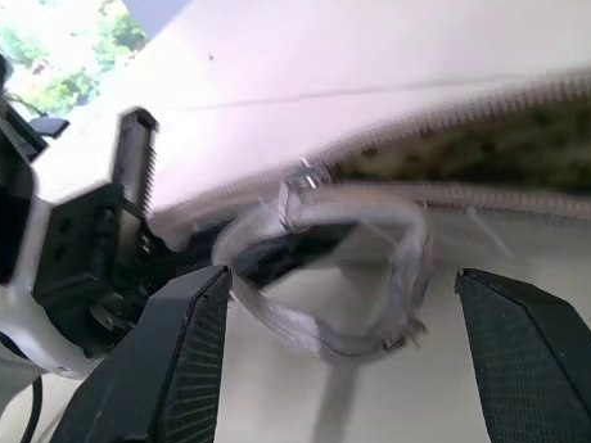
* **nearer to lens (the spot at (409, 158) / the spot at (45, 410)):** the spot at (409, 158)
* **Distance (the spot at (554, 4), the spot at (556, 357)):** 284 millimetres
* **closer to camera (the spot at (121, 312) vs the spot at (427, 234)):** the spot at (427, 234)
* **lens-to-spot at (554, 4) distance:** 287 millimetres
